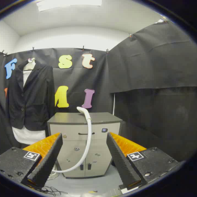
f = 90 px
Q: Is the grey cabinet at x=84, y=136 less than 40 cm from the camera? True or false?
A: False.
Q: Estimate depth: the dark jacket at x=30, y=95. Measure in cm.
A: 53.0 cm.
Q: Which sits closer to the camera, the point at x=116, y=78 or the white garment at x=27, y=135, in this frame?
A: The white garment at x=27, y=135.
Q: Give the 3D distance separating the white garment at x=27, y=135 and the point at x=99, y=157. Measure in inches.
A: 25.3 in.
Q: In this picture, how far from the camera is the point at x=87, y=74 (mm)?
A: 1214 mm.
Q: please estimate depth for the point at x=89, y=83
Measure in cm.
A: 123.8 cm.
